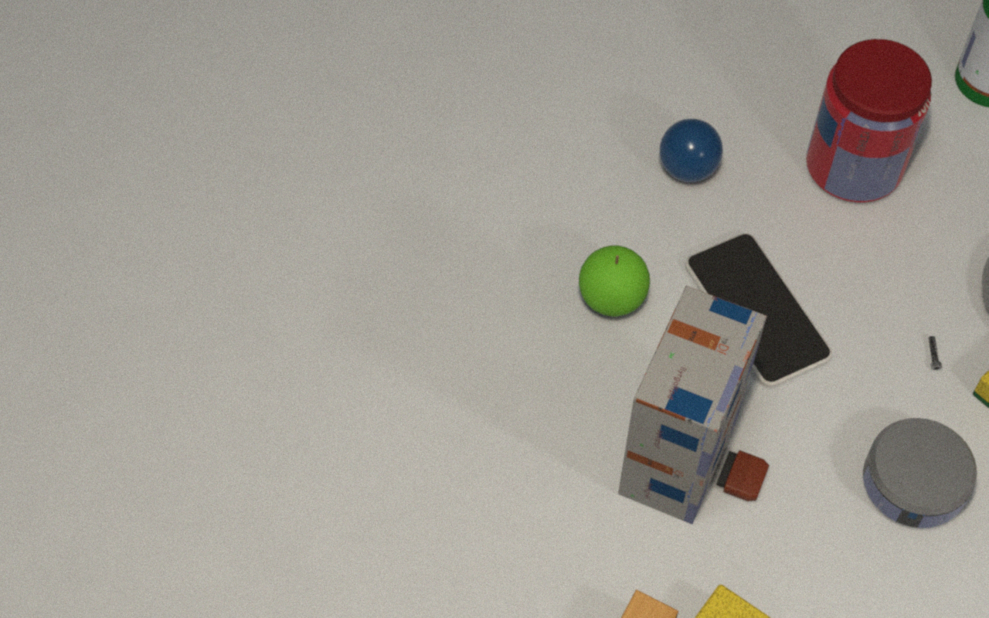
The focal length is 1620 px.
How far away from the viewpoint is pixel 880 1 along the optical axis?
5.183ft

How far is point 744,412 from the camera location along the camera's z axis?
1347 mm

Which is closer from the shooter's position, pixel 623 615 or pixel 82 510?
pixel 623 615

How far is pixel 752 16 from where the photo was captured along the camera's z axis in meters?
1.570

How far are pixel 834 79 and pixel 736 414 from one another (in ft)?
0.982

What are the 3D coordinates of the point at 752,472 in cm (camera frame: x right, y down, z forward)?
(20.8, 13.2, 130.6)

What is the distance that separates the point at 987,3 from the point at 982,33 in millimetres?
31

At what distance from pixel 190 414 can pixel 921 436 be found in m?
0.596

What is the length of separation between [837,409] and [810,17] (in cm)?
42.8

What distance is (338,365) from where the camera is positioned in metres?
1.369

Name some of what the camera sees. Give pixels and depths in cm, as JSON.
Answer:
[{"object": "phone", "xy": [769, 295], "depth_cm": 139.7}, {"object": "jar", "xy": [868, 120], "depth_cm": 136.0}]

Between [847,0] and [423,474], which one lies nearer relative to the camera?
[423,474]

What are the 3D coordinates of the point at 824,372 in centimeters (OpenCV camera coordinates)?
(27.9, 5.4, 136.7)

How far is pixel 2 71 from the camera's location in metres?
1.531

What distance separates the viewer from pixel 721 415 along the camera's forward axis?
115.9 cm

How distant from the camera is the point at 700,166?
1.429 m

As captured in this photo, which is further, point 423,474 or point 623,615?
point 423,474

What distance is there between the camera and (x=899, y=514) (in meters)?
1.280
